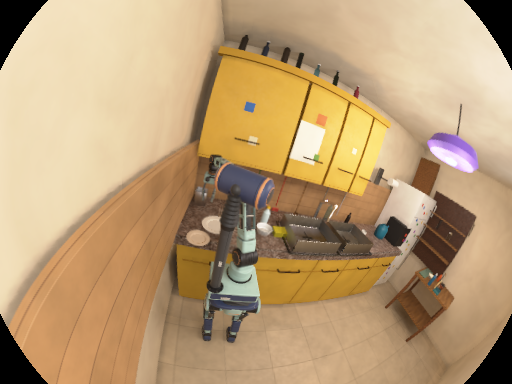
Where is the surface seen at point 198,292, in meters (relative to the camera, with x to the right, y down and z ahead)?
(-0.598, 1.045, 1.494)

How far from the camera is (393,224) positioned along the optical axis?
198.7cm

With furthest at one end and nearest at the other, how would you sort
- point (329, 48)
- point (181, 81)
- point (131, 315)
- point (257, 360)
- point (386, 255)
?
point (386, 255)
point (257, 360)
point (329, 48)
point (181, 81)
point (131, 315)

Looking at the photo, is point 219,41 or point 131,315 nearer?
point 131,315

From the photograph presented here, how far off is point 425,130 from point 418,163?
1196mm

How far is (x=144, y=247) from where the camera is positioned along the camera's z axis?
0.552m

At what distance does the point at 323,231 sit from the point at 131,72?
6.488 feet

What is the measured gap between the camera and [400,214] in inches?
77.50

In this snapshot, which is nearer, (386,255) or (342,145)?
(342,145)

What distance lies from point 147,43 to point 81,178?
1.475 ft

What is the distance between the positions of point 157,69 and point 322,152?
146.3 cm

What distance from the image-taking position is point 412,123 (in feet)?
5.076

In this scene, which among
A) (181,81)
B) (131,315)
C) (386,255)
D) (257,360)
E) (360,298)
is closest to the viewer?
(131,315)

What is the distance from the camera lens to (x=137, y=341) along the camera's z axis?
37.6 cm

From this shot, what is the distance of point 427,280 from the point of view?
4.354 feet

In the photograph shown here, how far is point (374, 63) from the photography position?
0.883m

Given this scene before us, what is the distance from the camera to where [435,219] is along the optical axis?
67.34 inches

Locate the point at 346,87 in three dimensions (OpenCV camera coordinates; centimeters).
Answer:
(112.5, -129.9, 163.6)

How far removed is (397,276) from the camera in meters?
2.287

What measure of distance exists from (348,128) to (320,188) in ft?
2.765

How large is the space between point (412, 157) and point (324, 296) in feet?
9.406

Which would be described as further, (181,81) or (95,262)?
(181,81)

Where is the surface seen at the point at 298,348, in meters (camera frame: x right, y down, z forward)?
(0.449, 1.655, 1.227)
